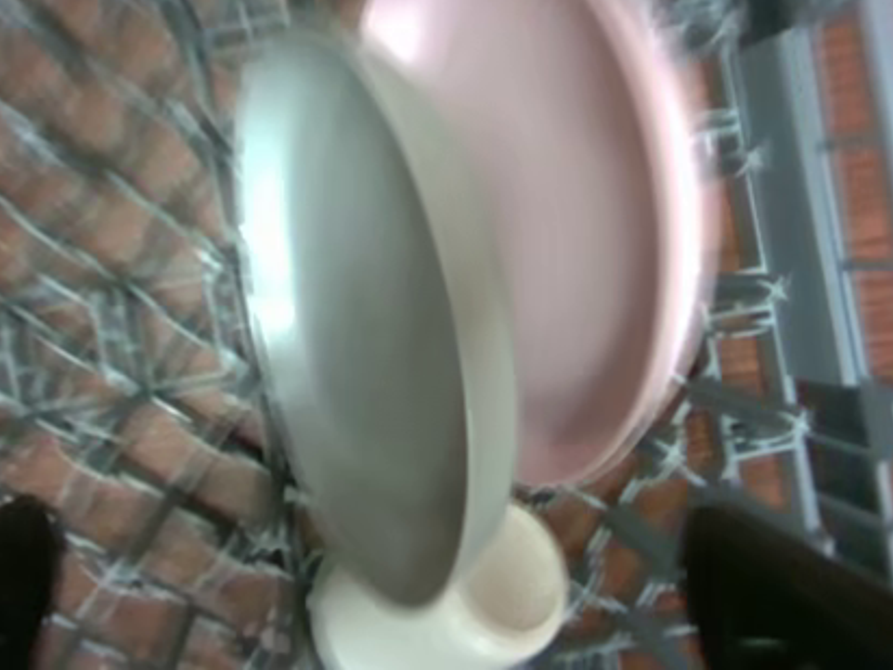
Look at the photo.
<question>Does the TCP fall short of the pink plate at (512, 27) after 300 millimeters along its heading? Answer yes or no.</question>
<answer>No.</answer>
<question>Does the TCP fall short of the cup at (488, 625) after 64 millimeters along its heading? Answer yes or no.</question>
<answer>Yes.</answer>
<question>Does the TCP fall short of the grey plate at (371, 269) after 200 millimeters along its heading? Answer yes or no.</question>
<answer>No.</answer>
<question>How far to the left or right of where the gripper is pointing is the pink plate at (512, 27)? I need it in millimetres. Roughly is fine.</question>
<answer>Right: 43 millimeters.</answer>
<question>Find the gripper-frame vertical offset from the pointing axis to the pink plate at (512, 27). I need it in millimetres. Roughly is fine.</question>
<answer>Up: 51 millimeters.</answer>
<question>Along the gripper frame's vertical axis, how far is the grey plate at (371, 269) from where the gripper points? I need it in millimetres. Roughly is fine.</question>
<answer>Down: 26 millimeters.</answer>
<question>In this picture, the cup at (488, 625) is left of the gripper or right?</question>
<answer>Right.</answer>
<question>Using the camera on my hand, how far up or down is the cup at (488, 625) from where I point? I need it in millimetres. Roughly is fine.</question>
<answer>Down: 144 millimeters.</answer>
